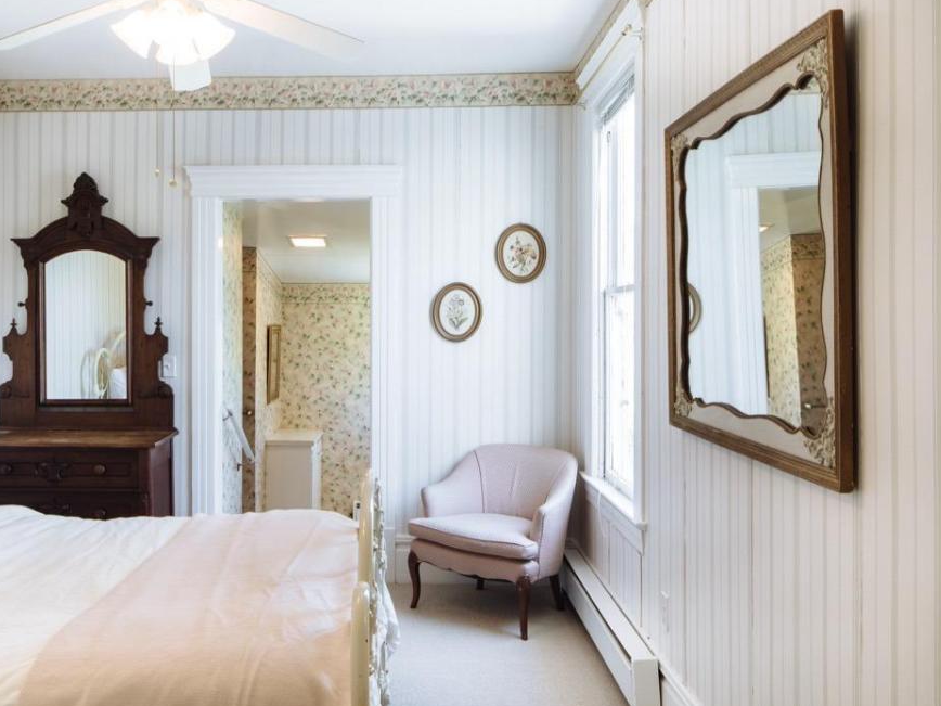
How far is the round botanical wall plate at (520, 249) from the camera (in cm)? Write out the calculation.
Opposite edges: (520, 222), (520, 284)
Actual size ≈ 32.3 cm
Size in pixels = 284 - 222 = 62 px
Focal length ≈ 810 px
Distance = focal length · actual size / size in pixels = 810 · 32.3 / 62 = 422.0 cm
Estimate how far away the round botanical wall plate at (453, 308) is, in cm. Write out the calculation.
Opposite edges: (456, 281), (456, 343)
Actual size ≈ 32.0 cm
Size in pixels = 343 - 281 = 62 px
Distance = focal length · actual size / size in pixels = 810 · 32.0 / 62 = 418.1 cm
